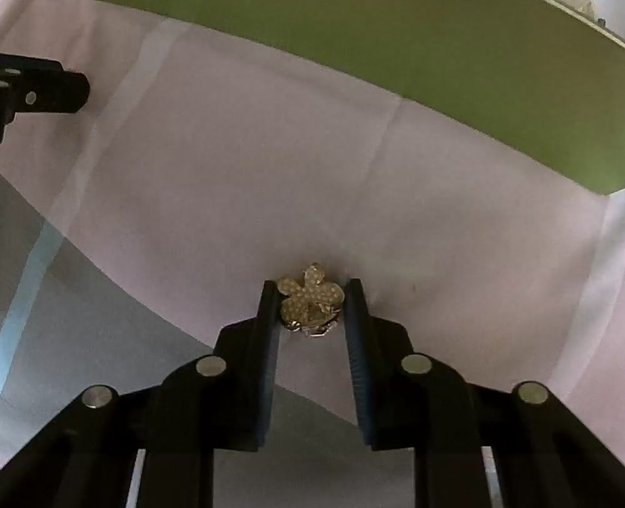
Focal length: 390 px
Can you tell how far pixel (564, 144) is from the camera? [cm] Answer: 10.4 cm
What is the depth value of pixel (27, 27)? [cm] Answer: 15.3 cm
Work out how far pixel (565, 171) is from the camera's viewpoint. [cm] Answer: 11.8 cm
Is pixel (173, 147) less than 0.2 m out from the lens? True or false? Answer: true
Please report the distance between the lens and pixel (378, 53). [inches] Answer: 4.3 in
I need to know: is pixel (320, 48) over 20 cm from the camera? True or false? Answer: false
